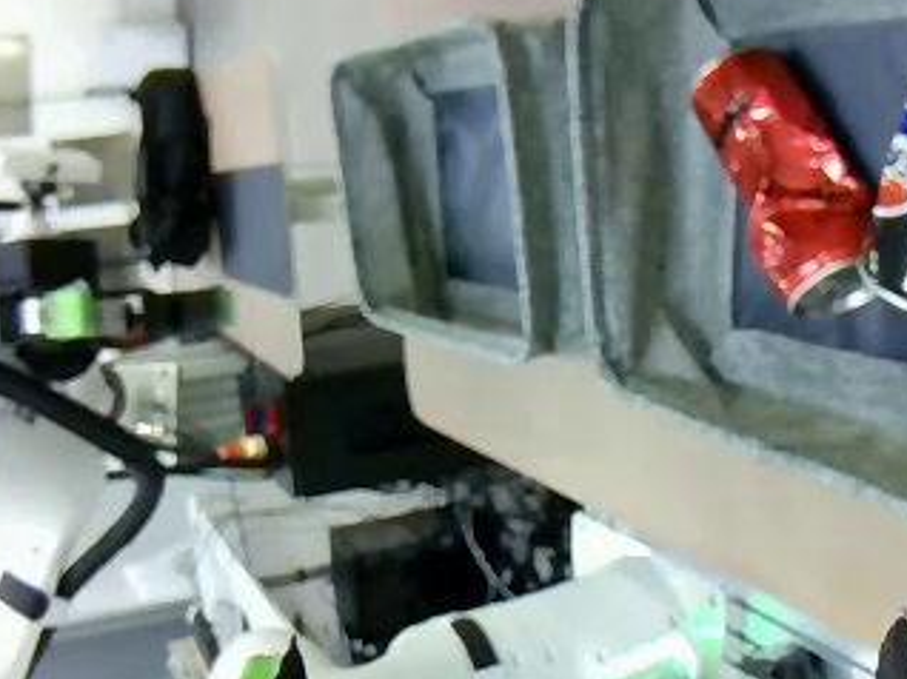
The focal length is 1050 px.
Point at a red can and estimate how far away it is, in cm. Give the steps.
Pixel: (788, 166)
Opposite edges: (746, 200), (849, 157)
Size in the image = √((849 - 746)² + (200 - 157)²) = 112 px
Actual size ≈ 5.2 cm
Distance from the camera = focal length × actual size / size in the image = 1050 × 5.2 / 112 = 48.8 cm
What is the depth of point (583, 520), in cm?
104.3
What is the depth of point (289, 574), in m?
2.935
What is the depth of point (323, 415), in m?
1.906
